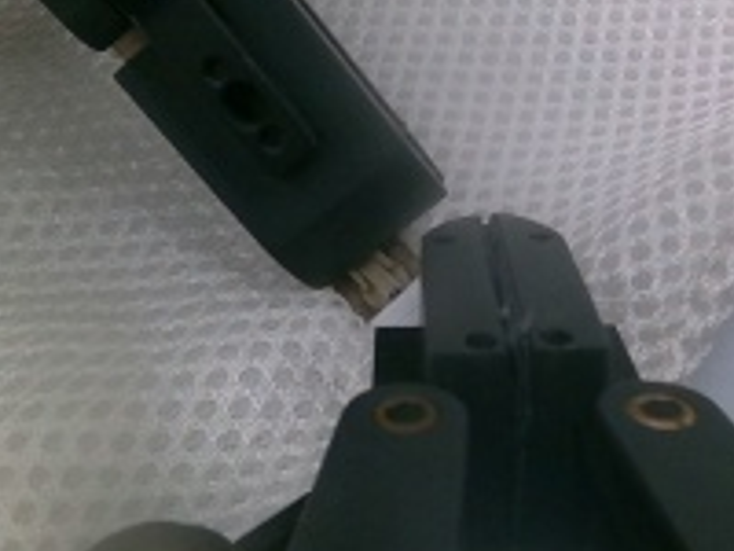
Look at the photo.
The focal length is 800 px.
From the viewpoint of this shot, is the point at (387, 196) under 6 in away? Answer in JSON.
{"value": true}
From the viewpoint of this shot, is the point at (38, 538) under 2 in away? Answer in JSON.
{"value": false}
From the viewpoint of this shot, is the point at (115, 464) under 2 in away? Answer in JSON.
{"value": false}
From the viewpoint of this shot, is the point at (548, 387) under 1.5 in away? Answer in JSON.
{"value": false}
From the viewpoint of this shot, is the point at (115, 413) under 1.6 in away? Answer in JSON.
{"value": false}
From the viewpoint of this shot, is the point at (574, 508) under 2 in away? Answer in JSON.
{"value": false}
